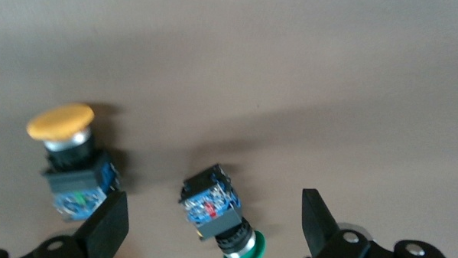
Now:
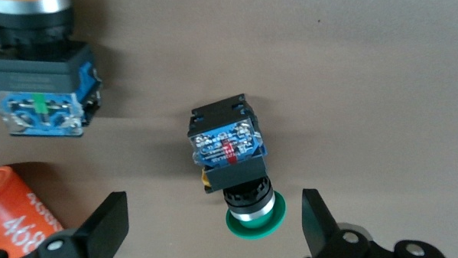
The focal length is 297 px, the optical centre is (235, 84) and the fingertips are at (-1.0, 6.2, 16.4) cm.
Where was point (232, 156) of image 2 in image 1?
[212, 213]
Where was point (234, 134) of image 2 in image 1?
[210, 197]
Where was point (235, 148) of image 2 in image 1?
[213, 207]
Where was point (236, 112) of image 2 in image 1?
[210, 180]
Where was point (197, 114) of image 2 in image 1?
[186, 184]
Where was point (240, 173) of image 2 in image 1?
[221, 224]
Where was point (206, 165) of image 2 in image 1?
[196, 222]
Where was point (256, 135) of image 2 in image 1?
[226, 195]
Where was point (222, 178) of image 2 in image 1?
[210, 229]
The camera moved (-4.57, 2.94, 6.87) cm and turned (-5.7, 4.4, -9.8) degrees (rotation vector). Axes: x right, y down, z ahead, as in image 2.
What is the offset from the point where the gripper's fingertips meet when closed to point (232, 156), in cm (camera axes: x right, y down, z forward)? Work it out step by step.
Same point in image 1: (212, 213)
Lens distortion: small
With the camera's turn undone = (212, 213) rotated by (5.7, -4.4, 9.8) degrees = (172, 173)
Shift in x = 172 - 232 = -60 px
Pixels from centre = 172 - 235 = -63 px
Depth = (focal length * move right - pixels from centre * move ahead) / shift = (297 * (-4.57) - (-63) * 6.87) / (-60) = (-1357.29 - (-432.81)) / (-60) = -924.48 / (-60) = 15.4 cm
Right of the camera = (x - centre x) * depth / focal length = (232 - 235) * 15.4 / 297 = -0.2 cm
Down from the camera = (y - centre y) * depth / focal length = (156 - 84) * 15.4 / 297 = 3.7 cm
From the fingertips = (right, down, depth) - fingertips = (-0.2, 3.7, 15.4) - (-1.0, 6.2, 16.4) = (0.8, -2.5, -1.0) cm
Between the fingers? no
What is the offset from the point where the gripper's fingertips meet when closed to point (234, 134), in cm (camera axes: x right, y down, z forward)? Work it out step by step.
Same point in image 1: (210, 197)
Lens distortion: small
With the camera's turn undone = (210, 197) rotated by (5.7, -4.4, 9.8) degrees = (172, 158)
Shift in x = 172 - 234 = -62 px
Pixels from centre = 172 - 235 = -63 px
Depth = (focal length * move right - pixels from centre * move ahead) / shift = (297 * (-4.57) - (-63) * 6.87) / (-62) = (-1357.29 - (-432.81)) / (-62) = -924.48 / (-62) = 14.9 cm
Right of the camera = (x - centre x) * depth / focal length = (234 - 235) * 14.9 / 297 = -0.1 cm
Down from the camera = (y - centre y) * depth / focal length = (134 - 84) * 14.9 / 297 = 2.5 cm
From the fingertips = (right, down, depth) - fingertips = (-0.1, 2.5, 14.9) - (-1.0, 6.2, 16.4) = (0.9, -3.7, -1.5) cm
Between the fingers? no
